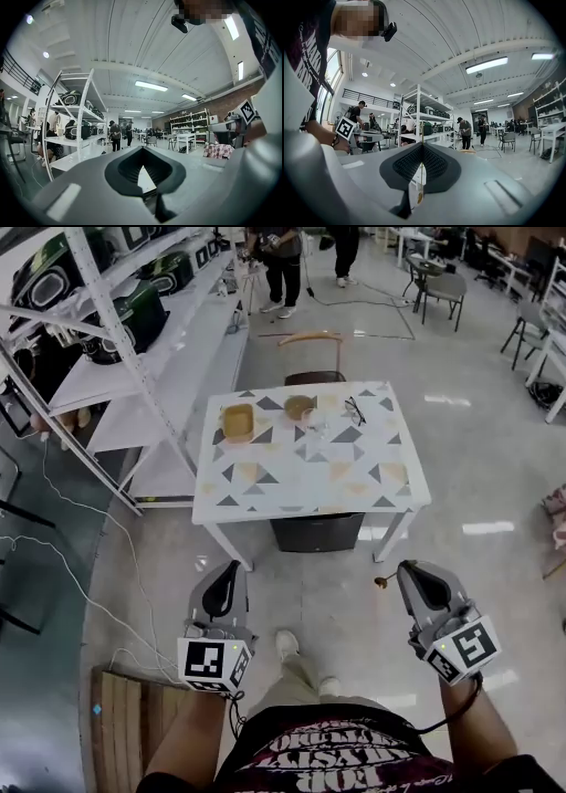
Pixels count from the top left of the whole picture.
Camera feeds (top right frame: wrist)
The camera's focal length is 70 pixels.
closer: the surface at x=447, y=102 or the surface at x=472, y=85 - the surface at x=472, y=85
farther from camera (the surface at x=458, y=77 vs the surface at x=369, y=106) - the surface at x=369, y=106
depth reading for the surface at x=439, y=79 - 2.32 meters
